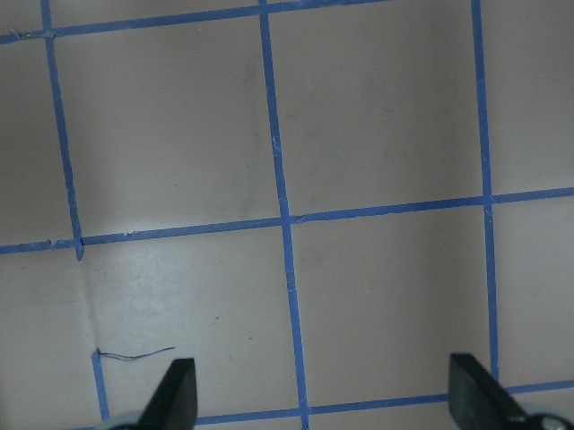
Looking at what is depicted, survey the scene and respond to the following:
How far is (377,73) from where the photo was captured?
1.550 feet

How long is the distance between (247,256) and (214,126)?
156 millimetres

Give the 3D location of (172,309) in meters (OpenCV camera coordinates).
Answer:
(-0.140, 0.114, 0.503)

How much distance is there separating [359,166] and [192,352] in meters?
0.302

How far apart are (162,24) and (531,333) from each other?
22.30 inches

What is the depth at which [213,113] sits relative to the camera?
47.7 cm

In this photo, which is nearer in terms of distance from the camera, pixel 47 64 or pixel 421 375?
pixel 47 64

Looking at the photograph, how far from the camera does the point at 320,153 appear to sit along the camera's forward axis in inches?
18.99

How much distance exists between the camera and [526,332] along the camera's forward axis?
507 millimetres

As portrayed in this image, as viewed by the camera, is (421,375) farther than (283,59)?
Yes

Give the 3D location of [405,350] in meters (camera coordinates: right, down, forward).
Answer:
(0.143, 0.166, 0.509)

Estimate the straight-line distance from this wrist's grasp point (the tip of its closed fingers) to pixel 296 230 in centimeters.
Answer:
33.5

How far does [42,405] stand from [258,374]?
274 millimetres

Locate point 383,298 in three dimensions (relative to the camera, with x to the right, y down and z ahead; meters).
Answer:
(0.114, 0.101, 0.502)

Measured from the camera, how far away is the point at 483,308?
0.503 meters

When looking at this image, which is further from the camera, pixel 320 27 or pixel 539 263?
pixel 539 263

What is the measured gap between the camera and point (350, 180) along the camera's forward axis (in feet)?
1.594

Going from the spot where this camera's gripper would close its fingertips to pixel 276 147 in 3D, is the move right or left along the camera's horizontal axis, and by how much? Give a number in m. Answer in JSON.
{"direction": "left", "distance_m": 0.026}

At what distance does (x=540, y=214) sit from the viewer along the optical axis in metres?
0.490

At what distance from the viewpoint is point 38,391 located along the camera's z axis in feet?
1.689

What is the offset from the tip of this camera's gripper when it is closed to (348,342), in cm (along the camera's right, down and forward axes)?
(6.1, 9.8, 34.8)

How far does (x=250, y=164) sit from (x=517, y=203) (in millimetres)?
316

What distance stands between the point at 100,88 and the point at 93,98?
0.56 inches

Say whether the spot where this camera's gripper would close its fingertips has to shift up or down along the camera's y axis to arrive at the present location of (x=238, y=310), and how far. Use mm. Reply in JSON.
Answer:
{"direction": "down", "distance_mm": 58}

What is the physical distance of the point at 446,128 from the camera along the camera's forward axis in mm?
479
